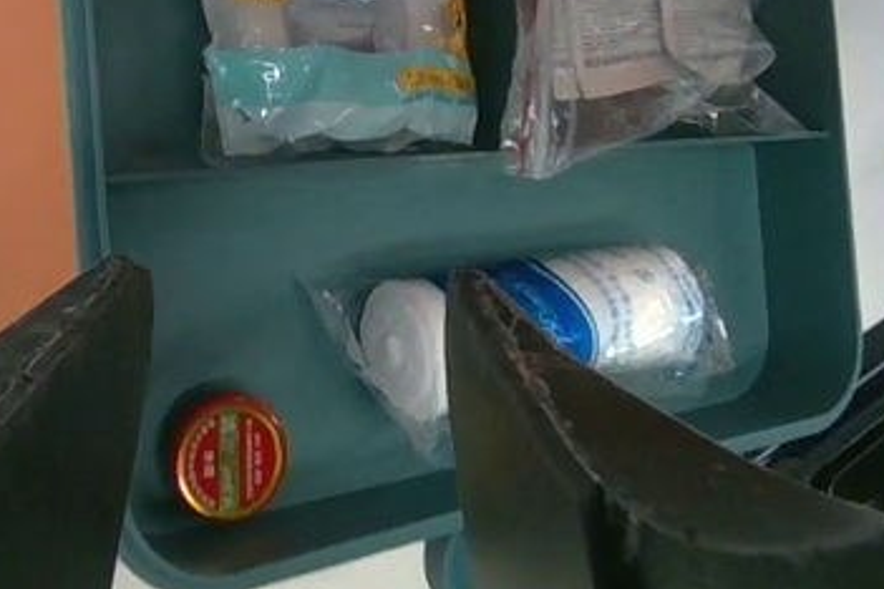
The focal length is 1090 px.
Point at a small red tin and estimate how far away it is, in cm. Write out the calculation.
Pixel: (232, 456)
Opposite edges: (226, 388), (226, 522)
Span in pixels = 522 - 388 = 134 px
True span ≈ 2.6 cm
Depth = focal length × true span / span in pixels = 1090 × 2.6 / 134 = 21.1 cm
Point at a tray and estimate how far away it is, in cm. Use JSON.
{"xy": [401, 207], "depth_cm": 24.9}
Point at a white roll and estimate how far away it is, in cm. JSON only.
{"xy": [585, 308], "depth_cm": 24.1}
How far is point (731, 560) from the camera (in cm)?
4.2
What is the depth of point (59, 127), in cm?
19.6
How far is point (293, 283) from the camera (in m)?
0.237
